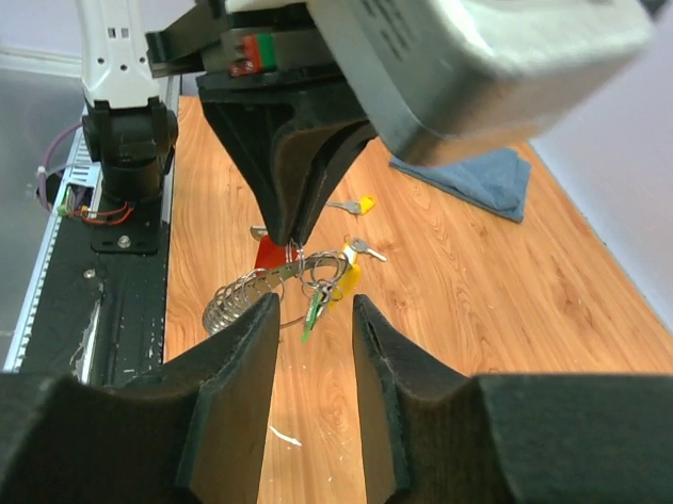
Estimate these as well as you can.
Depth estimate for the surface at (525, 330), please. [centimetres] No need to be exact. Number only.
55

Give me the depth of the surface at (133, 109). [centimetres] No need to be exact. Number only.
40

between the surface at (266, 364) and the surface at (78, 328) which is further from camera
surface at (78, 328)

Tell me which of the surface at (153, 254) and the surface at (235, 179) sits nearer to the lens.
surface at (153, 254)

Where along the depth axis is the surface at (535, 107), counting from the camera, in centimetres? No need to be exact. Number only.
6

